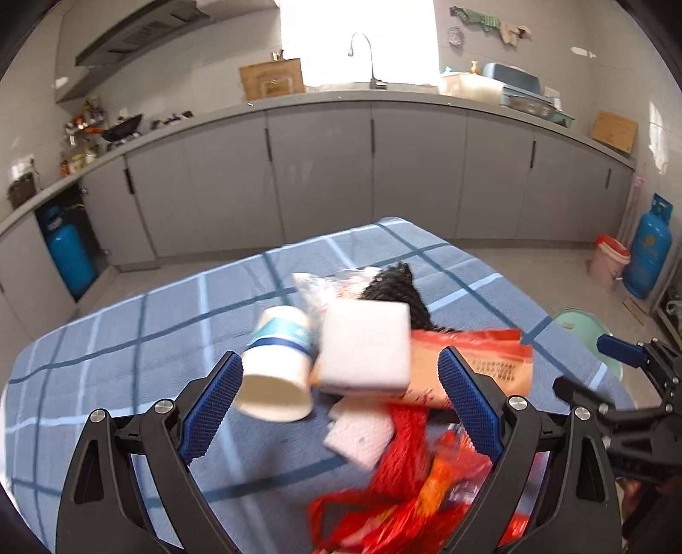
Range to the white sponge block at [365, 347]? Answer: 0.154 meters
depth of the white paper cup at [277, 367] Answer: 0.167 meters
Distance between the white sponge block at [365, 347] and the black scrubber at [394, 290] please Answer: 0.052 meters
